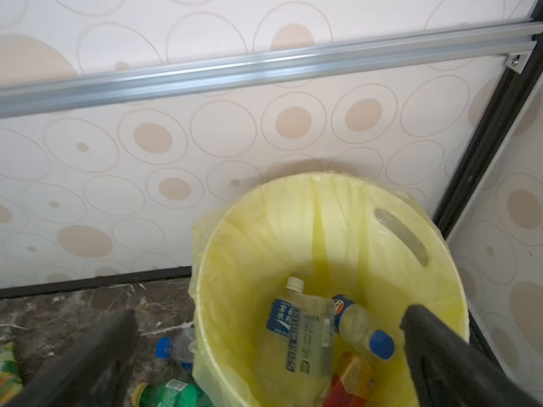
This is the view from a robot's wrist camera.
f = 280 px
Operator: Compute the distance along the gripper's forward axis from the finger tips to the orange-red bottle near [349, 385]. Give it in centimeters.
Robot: about 16.0 centimeters
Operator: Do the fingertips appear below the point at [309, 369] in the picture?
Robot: no
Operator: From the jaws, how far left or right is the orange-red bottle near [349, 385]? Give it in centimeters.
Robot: 11.9 centimeters right
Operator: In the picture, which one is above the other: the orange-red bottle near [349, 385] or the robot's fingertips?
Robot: the robot's fingertips
